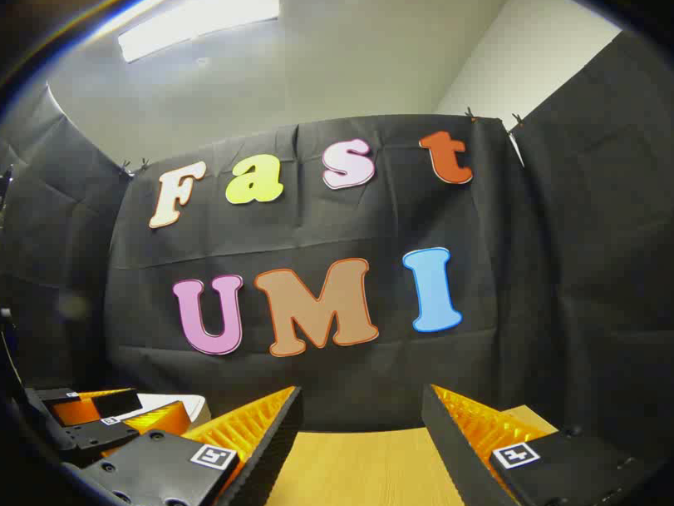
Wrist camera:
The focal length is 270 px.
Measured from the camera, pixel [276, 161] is 1.019 m away.
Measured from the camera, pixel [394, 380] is 0.722 m away.
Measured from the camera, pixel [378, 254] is 0.840 m away.
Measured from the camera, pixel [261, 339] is 0.800 m away.
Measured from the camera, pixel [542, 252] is 0.777 m away.
